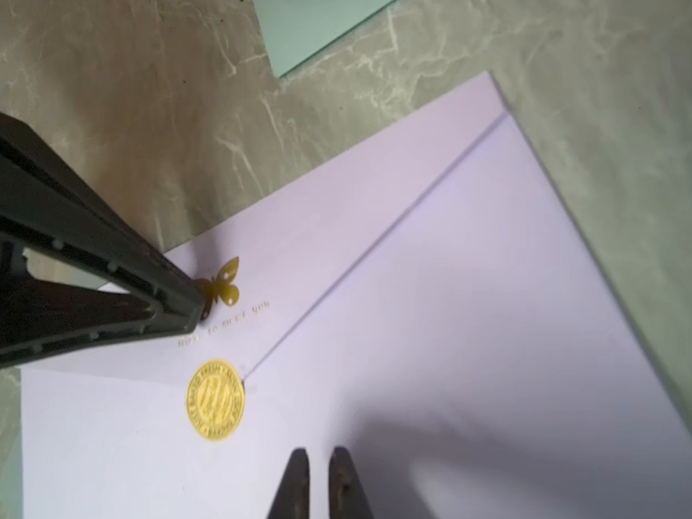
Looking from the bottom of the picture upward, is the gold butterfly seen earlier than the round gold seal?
no
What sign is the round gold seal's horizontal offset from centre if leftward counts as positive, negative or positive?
positive
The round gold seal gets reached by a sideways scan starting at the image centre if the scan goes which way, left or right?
left
